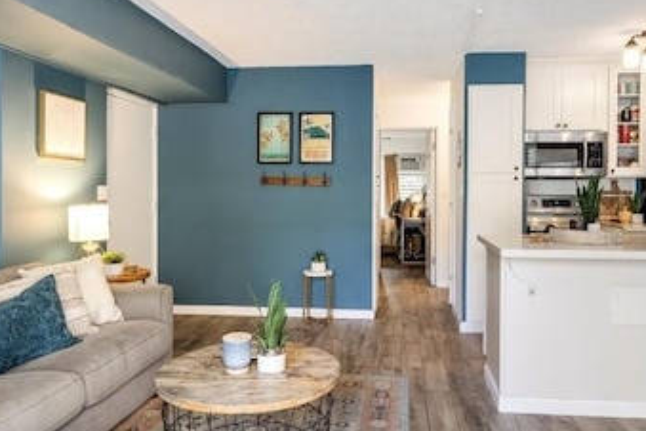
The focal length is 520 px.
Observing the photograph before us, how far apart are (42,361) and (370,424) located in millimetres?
1693

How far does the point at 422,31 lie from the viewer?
3.97 meters

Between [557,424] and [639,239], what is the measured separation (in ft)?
4.40

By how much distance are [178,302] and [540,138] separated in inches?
157

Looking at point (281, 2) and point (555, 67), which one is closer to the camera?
point (281, 2)

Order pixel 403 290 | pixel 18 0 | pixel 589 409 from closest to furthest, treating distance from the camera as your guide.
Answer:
1. pixel 18 0
2. pixel 589 409
3. pixel 403 290

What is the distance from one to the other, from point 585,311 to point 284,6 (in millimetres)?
2666

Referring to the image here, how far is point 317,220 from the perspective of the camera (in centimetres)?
532

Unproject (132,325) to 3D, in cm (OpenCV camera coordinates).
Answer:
(-112, 64, 315)

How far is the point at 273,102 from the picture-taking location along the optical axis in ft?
17.4

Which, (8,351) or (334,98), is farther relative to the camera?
(334,98)

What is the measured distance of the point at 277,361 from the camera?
2.35 meters

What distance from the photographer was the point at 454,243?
540 centimetres

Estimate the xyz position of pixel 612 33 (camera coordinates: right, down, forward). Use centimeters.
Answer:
(224, -142, 393)

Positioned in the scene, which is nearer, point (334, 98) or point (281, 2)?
point (281, 2)

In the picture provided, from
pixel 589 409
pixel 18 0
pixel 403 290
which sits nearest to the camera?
pixel 18 0

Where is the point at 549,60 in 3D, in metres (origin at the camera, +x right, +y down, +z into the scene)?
(2.11, -1.45, 4.74)

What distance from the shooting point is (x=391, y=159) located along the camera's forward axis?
10.3 m

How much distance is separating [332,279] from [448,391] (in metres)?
2.08

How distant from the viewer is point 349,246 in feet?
17.3

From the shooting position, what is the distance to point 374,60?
194 inches

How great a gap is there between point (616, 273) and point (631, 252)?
20 cm

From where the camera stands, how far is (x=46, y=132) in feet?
12.4
